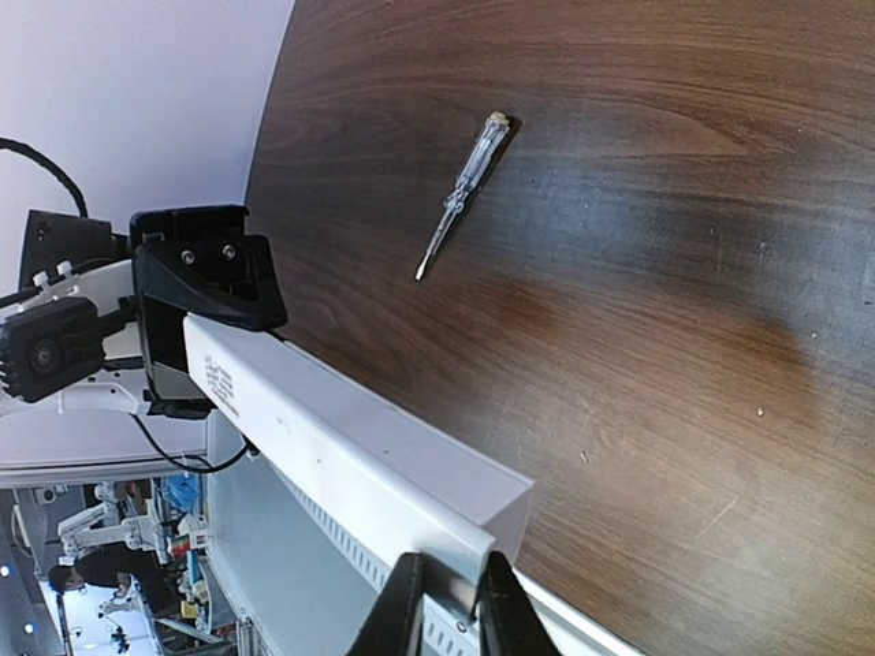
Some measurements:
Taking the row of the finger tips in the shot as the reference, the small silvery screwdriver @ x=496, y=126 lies above it.
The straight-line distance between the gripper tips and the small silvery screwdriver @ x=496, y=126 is 259 millimetres.
